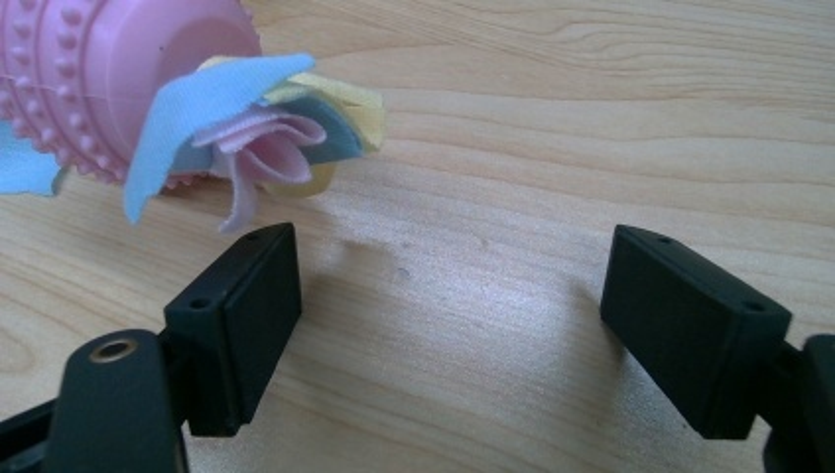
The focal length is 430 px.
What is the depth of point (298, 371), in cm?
9.5
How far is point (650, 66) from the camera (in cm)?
14.2
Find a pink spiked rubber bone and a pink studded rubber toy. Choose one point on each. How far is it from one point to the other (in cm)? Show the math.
Pink spiked rubber bone: at (256, 140), depth ≈ 5.9 cm
Pink studded rubber toy: at (93, 52), depth ≈ 7.6 cm
Offset across the image ≈ 4.0 cm
Depth offset = 7.6 - 5.9 = 1.7 cm
Distance = √(offset across the image² + depth offset²) = √(4.0² + 1.7²) = 4.3 cm
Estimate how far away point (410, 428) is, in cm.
9.0
